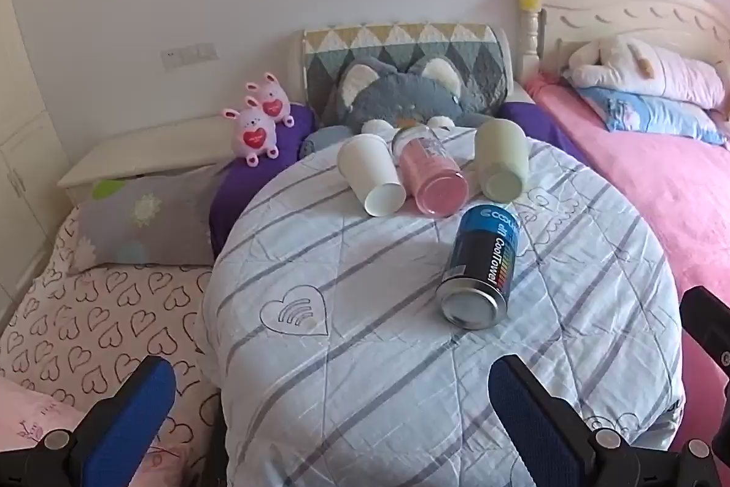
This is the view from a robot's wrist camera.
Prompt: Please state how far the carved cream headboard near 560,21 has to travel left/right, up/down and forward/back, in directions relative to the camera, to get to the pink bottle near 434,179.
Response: Left by 0.727m, down by 0.757m, back by 0.590m.

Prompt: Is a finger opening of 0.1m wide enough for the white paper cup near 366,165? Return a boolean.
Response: True

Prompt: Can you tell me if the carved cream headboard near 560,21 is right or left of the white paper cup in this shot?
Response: Right.

